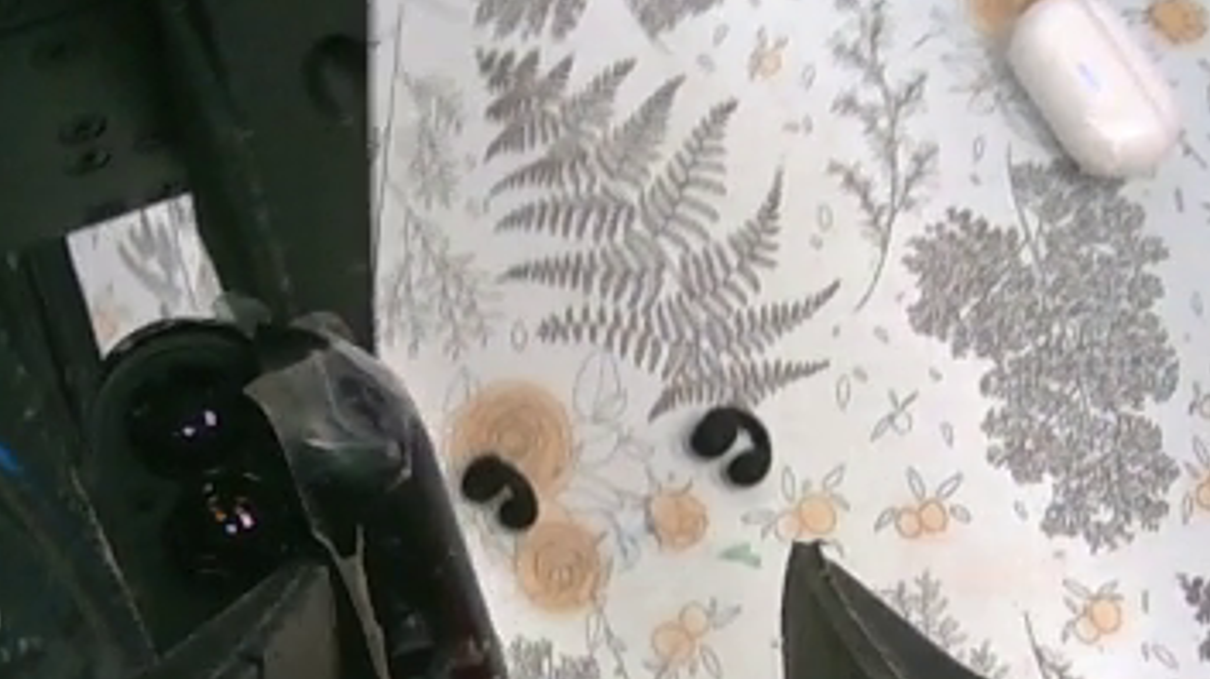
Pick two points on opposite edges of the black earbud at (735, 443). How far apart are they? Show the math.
Physical size ≈ 2.7 cm
Edges: (706, 414), (766, 475)
Size in the image = √((766 − 706)² + (475 − 414)²) = 86 px
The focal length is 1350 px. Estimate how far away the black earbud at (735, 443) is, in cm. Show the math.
Depth = focal length × physical size / size in the image = 1350 × 2.7 / 86 = 42.4 cm
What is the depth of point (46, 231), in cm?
19.4
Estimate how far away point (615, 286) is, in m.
0.440
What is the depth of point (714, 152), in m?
0.452
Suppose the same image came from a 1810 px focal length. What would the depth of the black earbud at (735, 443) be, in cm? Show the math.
Depth = focal length × physical size / size in the image = 1810 × 2.7 / 86 = 56.8 cm
